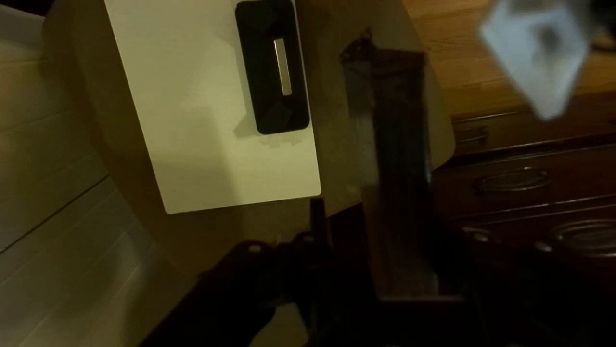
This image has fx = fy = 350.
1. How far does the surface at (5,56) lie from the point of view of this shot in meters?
0.489 m
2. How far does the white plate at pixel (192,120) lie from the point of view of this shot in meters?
0.409 m
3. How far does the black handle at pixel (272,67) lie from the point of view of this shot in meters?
0.375 m
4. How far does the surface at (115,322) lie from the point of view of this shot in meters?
0.649 m
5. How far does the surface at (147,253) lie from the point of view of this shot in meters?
0.787 m
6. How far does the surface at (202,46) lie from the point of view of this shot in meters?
0.383 m
